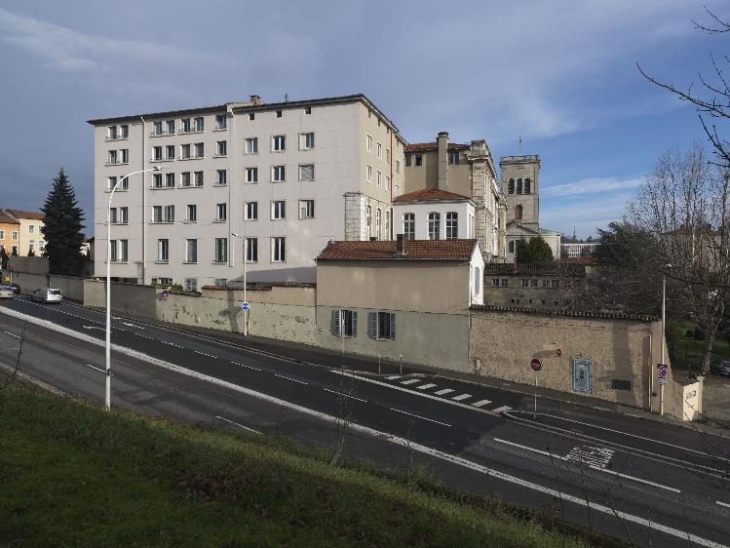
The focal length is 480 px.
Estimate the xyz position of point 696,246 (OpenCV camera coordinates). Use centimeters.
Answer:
(2076, -174, 2998)

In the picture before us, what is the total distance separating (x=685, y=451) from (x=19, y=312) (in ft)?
157

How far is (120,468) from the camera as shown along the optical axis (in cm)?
1058

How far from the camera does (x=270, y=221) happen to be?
45.6m

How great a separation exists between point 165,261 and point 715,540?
48951 mm

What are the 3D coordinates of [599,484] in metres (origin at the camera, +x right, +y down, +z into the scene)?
(7.29, 6.52, 14.85)

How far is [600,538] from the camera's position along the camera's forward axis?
33.9ft

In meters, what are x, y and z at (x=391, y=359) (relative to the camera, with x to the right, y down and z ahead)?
(1.79, 5.81, 32.66)

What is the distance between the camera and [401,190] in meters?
55.1

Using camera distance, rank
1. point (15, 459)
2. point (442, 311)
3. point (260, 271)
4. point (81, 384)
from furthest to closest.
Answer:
1. point (260, 271)
2. point (442, 311)
3. point (81, 384)
4. point (15, 459)

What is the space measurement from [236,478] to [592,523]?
9.11 meters

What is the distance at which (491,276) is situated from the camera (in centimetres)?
4664

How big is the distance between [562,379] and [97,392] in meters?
24.0

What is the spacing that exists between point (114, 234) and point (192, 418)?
134ft

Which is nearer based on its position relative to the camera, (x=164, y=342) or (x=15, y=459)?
(x=15, y=459)

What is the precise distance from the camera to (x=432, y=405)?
2326 cm

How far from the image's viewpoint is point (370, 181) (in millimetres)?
45279

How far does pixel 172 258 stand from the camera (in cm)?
4964

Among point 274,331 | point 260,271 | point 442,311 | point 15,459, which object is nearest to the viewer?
point 15,459

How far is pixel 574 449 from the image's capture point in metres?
18.4

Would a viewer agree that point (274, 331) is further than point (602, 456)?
Yes

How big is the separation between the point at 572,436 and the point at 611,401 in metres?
7.72

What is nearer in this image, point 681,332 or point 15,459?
point 15,459
